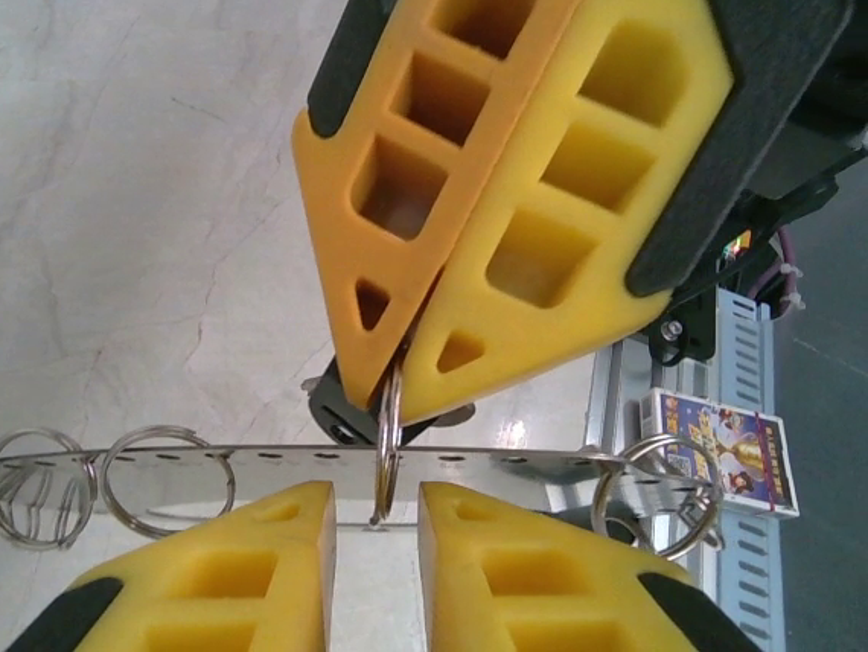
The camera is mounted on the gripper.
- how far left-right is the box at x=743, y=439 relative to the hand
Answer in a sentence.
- For the fingers to line up with the box at x=743, y=439, the hand should shift 22.4 cm to the right.
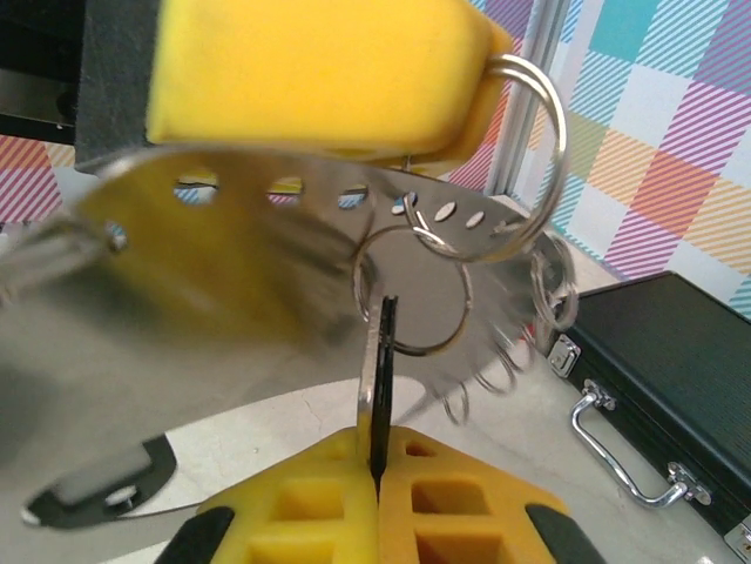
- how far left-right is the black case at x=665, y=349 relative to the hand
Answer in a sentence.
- For the fingers to line up with the black case at x=665, y=349, the hand should shift 27.7 cm to the right.
